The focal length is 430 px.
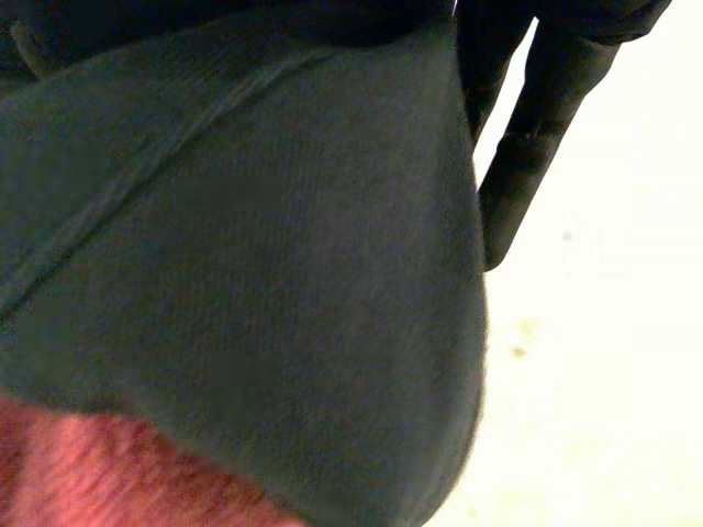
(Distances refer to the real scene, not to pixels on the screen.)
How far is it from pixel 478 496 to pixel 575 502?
9.2 cm

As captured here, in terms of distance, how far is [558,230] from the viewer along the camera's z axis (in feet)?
1.581

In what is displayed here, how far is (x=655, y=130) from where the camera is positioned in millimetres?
490

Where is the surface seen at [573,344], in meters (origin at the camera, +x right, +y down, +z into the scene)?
(0.238, 0.089, 0.453)

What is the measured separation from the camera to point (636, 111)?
0.498m

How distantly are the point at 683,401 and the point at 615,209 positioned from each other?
0.207m

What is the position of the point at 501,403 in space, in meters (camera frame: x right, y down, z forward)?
(0.161, 0.150, 0.451)

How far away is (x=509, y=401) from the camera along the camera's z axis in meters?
0.451

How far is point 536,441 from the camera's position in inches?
17.25

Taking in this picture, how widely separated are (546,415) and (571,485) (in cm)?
6.9

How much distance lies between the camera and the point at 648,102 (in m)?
0.498

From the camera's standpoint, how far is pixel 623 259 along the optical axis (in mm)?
465

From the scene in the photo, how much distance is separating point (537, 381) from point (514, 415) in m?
0.043

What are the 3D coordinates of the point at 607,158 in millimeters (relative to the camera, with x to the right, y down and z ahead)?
(298, -116, 491)

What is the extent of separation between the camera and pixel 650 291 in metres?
0.454

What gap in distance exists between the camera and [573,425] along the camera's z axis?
43.6cm

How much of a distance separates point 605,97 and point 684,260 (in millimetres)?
207

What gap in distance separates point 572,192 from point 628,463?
0.939 ft
